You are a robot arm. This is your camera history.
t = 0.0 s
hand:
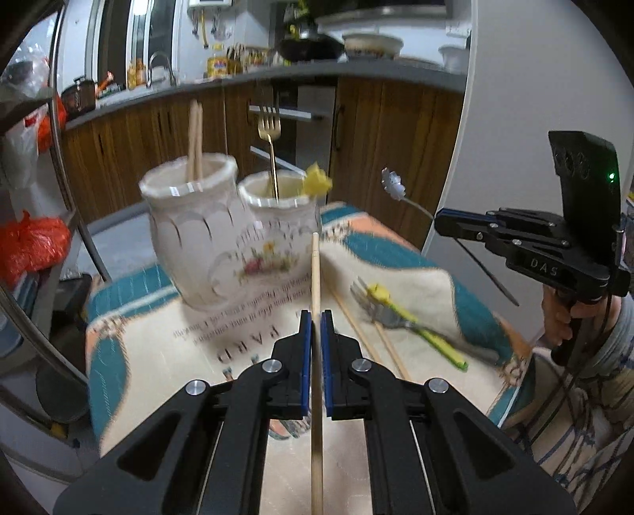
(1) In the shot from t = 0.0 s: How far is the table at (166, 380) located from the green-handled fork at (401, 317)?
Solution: 23.2cm.
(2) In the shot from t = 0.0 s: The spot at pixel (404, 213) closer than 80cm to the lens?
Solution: Yes.
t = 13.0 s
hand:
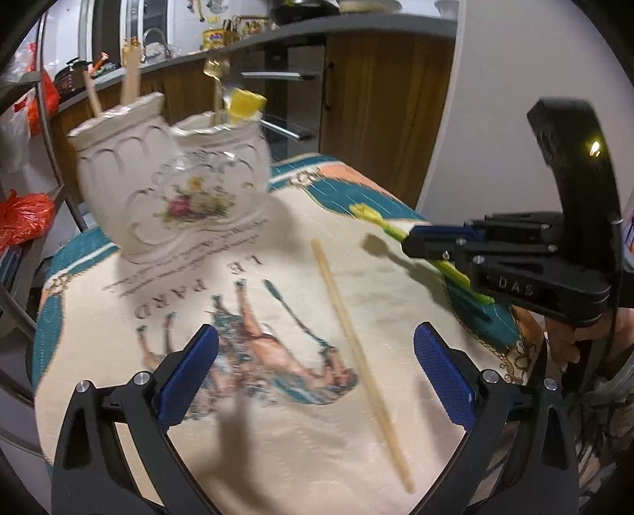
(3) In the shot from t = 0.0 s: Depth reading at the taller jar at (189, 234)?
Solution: 16.5cm.
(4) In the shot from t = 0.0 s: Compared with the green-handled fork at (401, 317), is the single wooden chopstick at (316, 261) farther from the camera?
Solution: No.
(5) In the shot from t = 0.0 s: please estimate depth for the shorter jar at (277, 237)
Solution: 22.1cm.
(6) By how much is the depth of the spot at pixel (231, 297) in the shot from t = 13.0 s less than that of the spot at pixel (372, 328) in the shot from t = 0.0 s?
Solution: 6.1cm.
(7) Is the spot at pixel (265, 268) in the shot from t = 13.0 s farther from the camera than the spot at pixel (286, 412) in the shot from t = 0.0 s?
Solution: Yes.
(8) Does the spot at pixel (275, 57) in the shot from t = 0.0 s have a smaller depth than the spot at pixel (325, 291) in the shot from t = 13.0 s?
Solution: No.
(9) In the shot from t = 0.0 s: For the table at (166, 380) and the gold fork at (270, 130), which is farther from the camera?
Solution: The gold fork.
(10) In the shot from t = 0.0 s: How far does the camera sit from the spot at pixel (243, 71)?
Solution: 137.7cm.
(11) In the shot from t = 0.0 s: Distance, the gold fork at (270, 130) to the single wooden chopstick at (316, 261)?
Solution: 18.6cm.
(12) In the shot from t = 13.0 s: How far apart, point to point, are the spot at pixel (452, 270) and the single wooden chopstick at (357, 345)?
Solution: 9.2cm.
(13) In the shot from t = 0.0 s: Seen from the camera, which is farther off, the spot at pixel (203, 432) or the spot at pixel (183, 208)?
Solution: The spot at pixel (183, 208).
